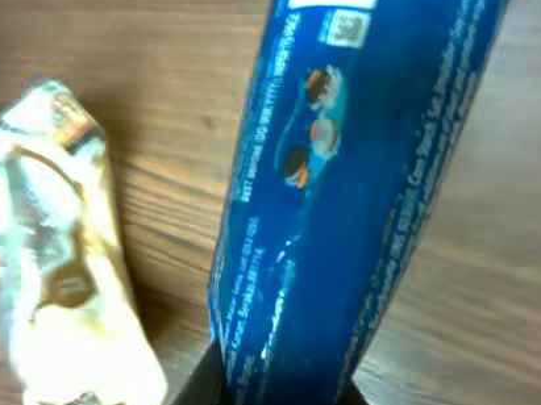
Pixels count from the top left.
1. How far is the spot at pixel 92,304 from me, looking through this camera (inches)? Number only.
8.3
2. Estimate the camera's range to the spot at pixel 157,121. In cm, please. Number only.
23.2
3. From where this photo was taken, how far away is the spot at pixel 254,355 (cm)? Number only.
6.5
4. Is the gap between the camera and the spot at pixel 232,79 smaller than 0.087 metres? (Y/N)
N
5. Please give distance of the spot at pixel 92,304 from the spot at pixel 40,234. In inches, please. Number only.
1.7
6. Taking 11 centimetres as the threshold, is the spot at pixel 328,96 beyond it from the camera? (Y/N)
N
